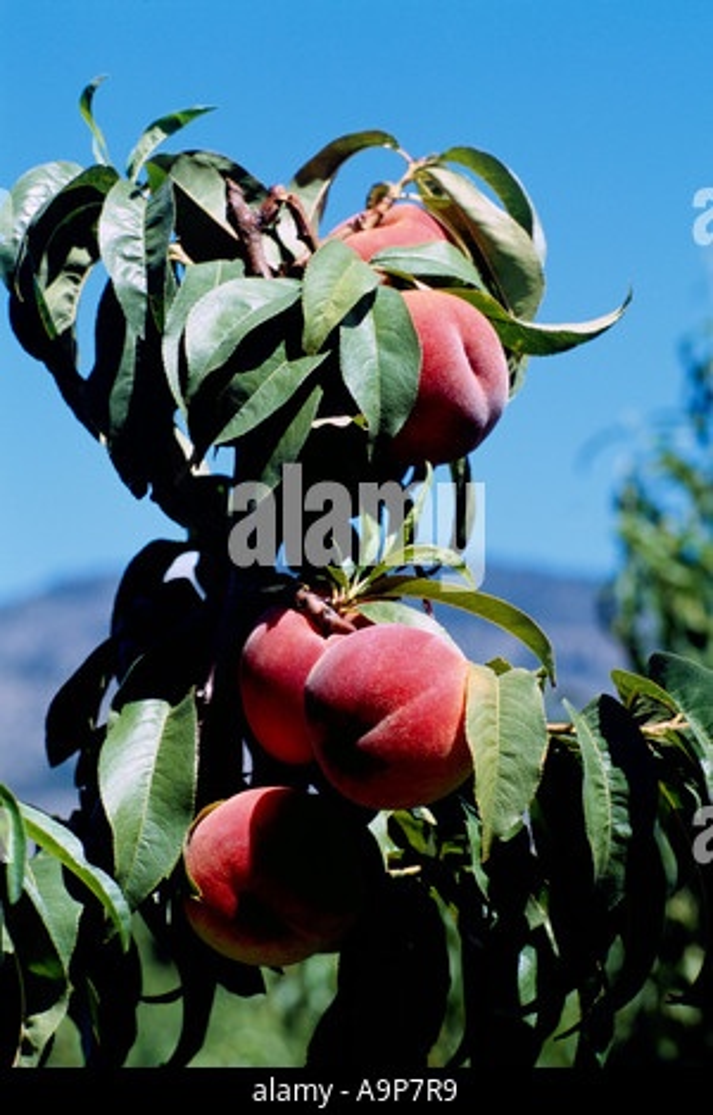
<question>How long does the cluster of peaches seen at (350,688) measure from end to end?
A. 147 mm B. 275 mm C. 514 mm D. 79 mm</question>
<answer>B</answer>
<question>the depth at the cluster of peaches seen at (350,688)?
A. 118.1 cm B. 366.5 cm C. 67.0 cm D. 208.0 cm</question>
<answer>C</answer>
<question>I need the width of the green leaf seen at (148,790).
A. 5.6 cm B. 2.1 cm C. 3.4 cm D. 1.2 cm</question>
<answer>C</answer>
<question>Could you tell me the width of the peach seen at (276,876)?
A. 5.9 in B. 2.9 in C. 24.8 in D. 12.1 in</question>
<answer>B</answer>
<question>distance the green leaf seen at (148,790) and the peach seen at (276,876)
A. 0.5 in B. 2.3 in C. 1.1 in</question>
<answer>B</answer>
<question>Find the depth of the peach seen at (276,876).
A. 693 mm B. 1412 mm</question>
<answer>A</answer>
